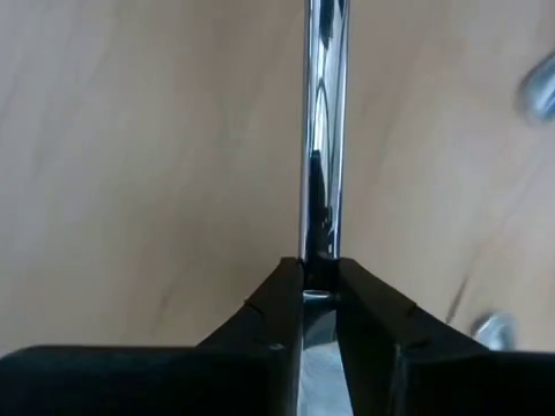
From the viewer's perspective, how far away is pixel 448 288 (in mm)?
137

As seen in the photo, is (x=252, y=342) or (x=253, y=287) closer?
(x=252, y=342)

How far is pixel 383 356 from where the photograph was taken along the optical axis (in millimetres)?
64

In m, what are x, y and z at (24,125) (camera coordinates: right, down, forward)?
(-0.068, -0.022, 0.099)

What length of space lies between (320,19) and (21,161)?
86 millimetres

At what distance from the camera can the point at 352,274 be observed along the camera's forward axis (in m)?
0.093

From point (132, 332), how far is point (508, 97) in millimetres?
162

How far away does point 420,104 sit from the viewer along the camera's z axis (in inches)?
5.43

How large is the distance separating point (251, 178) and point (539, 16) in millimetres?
145

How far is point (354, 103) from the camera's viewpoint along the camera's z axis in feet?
0.425

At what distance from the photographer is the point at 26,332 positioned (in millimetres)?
96

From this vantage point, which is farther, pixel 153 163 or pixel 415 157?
pixel 415 157

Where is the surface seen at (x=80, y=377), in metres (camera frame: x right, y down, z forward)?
(-0.019, 0.016, 0.034)

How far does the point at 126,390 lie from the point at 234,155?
8.8cm

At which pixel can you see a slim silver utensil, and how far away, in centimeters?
(322, 138), 9.7 centimeters

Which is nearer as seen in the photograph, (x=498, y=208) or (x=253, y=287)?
(x=253, y=287)

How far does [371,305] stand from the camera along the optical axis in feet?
0.244

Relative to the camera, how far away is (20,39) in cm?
10.0
